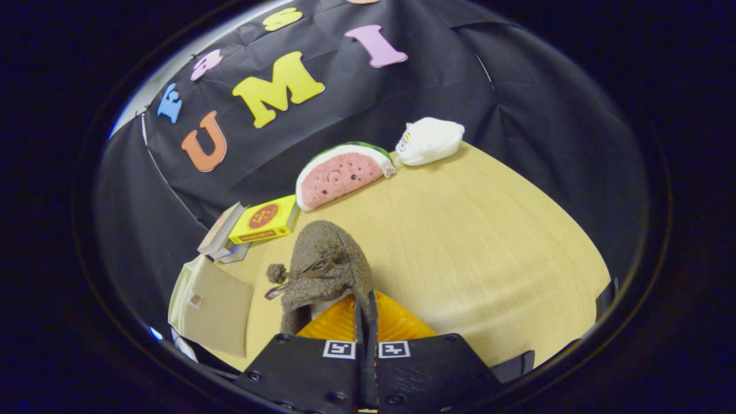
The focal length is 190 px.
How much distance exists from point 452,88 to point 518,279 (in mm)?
871

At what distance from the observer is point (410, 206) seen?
41.6 centimetres

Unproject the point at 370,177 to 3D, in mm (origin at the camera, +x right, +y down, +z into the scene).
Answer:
(-8, -105, 524)

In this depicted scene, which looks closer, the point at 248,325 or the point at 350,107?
the point at 248,325

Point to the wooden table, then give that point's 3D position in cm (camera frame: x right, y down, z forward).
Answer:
[489, 247], at (19.1, 7.2, 25.7)

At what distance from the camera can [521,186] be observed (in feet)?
1.065

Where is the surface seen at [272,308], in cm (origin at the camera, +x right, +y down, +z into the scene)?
(-21.4, 24.2, 29.4)

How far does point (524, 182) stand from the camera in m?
0.327

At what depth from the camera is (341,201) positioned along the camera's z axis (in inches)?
21.48

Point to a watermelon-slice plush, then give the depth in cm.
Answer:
(340, 173), 50.1 cm

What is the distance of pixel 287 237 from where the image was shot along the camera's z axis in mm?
494

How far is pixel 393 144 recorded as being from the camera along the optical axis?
77.4 centimetres

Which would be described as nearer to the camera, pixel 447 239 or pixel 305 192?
pixel 447 239

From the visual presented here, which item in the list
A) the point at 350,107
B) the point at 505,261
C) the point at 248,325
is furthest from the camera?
the point at 350,107

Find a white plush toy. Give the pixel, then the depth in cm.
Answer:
[430, 140], 43.5 cm

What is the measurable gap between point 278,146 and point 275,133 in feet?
0.241

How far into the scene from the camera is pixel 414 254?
0.307 metres

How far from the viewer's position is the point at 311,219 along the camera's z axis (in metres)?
0.523

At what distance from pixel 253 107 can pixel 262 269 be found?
2.528ft

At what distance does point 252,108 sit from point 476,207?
946 mm
